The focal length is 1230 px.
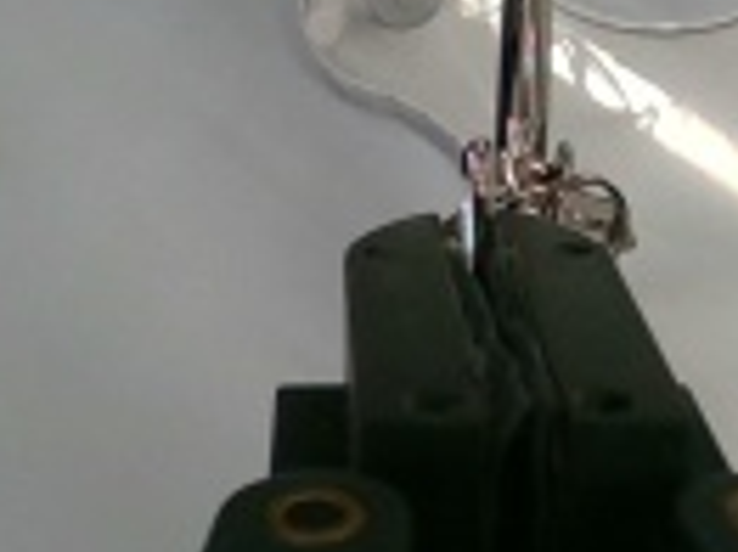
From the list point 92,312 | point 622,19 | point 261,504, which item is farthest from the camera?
point 92,312

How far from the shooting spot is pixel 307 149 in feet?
1.11

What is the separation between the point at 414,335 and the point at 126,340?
0.26 metres

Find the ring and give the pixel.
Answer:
(526, 53)

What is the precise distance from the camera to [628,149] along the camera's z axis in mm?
311

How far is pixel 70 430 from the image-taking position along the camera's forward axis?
0.34 meters

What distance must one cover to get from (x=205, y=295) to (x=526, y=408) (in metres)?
0.26

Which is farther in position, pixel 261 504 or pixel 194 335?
pixel 194 335

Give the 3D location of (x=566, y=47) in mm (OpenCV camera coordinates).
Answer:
(52, -60, 319)

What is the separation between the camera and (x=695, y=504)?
74 millimetres

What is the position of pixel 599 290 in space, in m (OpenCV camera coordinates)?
(0.019, 0.001, 0.102)

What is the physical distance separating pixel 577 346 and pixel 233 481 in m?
0.25

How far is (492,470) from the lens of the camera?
82 mm

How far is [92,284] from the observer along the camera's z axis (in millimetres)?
350

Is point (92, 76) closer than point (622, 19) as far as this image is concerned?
No

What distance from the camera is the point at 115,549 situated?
335 millimetres

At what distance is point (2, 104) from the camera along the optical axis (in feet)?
1.21
